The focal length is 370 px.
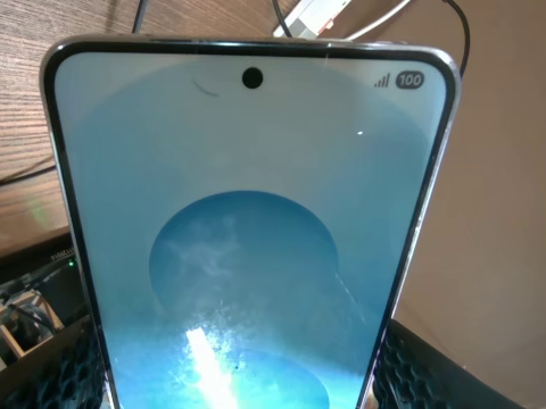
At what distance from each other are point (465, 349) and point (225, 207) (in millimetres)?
904

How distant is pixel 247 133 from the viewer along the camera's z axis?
2.51 inches

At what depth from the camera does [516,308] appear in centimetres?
75.0

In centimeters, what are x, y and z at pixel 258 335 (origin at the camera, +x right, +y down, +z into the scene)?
(-0.3, 3.0, 8.5)

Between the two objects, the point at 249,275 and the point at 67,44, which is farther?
the point at 249,275

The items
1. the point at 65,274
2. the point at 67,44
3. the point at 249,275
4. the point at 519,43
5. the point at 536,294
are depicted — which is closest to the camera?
the point at 67,44

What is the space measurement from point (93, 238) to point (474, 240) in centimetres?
79.5

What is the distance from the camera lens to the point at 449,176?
72.8 centimetres

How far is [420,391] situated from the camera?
74 mm

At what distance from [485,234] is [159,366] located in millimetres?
774

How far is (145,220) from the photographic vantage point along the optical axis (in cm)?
6.9

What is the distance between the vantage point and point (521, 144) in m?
0.671

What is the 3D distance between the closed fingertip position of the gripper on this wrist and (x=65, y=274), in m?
0.393

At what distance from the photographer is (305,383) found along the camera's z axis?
3.67 inches

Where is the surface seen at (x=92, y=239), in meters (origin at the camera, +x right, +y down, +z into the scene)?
(-0.036, 0.007, 0.070)

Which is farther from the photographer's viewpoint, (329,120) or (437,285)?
(437,285)

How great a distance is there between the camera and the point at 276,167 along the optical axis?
0.067 m

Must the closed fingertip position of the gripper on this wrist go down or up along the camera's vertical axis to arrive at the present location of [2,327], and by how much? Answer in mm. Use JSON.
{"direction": "down", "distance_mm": 102}

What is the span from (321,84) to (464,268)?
80.8 centimetres

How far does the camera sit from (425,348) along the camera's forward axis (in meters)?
0.078

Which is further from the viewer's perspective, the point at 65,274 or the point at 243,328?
the point at 65,274

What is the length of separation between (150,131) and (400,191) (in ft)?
0.154

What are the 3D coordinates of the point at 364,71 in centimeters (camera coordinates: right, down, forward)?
(1.5, -2.1, 6.1)

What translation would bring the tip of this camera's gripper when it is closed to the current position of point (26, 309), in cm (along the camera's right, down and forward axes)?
(-26.7, 8.4, 29.4)

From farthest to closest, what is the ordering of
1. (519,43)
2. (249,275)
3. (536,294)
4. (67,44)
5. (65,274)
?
(536,294), (519,43), (65,274), (249,275), (67,44)

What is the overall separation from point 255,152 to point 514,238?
0.792 m

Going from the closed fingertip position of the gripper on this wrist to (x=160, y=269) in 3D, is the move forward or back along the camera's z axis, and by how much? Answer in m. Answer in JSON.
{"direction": "back", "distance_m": 0.020}
